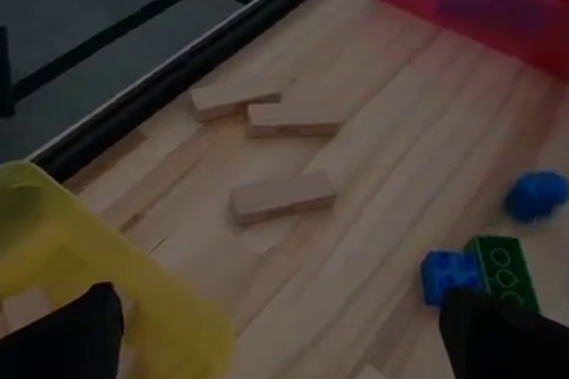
Prompt: How far the fingers are from the yellow tray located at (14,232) (m)? Format: JSON
Response: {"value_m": 0.283}

Prompt: How deep is the small tan wooden block located at (279,119) relative to the fingertips, in the gripper's pointing direction (m)? Format: JSON
Response: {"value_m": 0.320}

Prompt: Does the ray from the fingers go within 0.03 meters of the small tan wooden block located at (279,119)? Format: JSON
Response: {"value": true}

